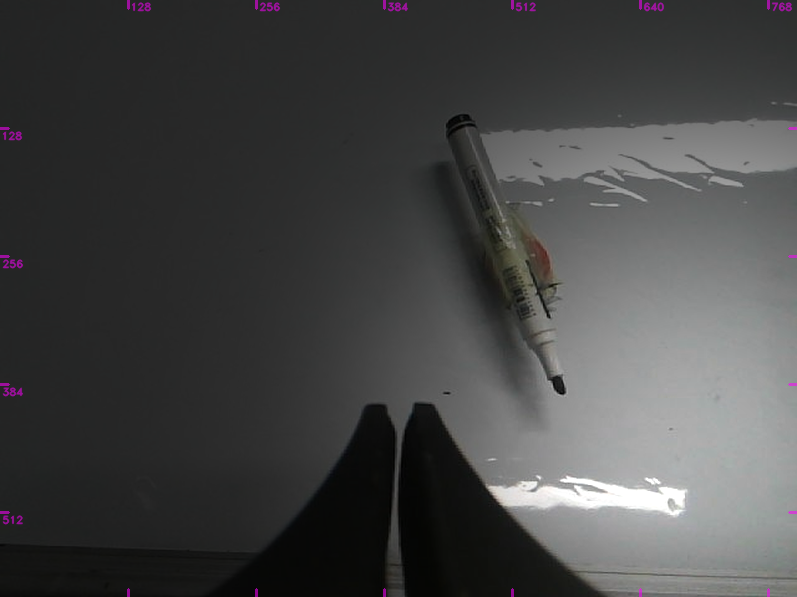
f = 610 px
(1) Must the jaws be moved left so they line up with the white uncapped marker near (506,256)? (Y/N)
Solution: N
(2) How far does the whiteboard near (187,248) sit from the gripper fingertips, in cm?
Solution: 21.0 centimeters
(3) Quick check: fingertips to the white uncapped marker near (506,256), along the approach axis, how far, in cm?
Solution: 15.5 centimeters
